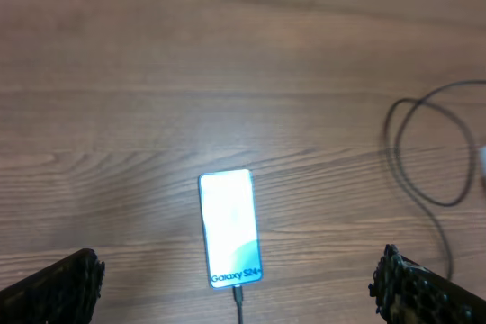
Forward gap along the approach axis between gripper tips and the phone near x=227, y=193 (centimeters)?
Answer:
The axial distance from the jaws to the phone near x=227, y=193 is 28.5 cm.
Should the TCP slide left or right to align with the phone near x=227, y=193?
Answer:
To grasp the phone near x=227, y=193, the jaws have to slide left.
